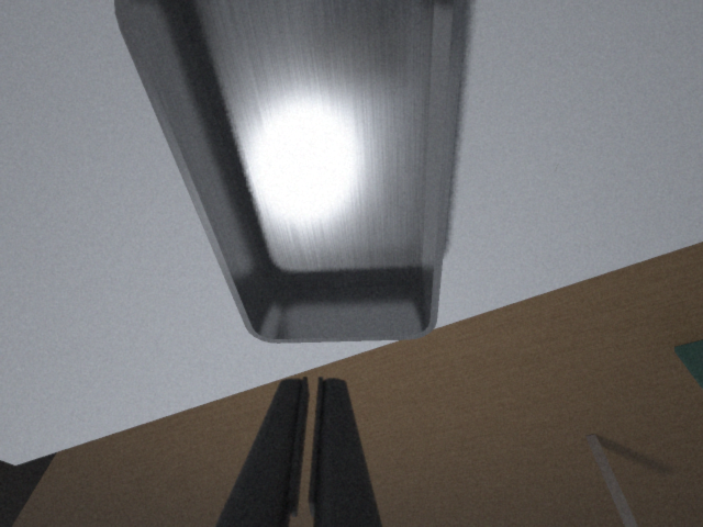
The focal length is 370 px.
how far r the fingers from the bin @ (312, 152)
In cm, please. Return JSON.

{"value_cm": 15.5}

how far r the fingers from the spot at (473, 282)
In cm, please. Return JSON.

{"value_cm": 21.4}

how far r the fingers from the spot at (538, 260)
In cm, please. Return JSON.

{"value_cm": 22.9}

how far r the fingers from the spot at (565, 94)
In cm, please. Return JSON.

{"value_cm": 20.3}

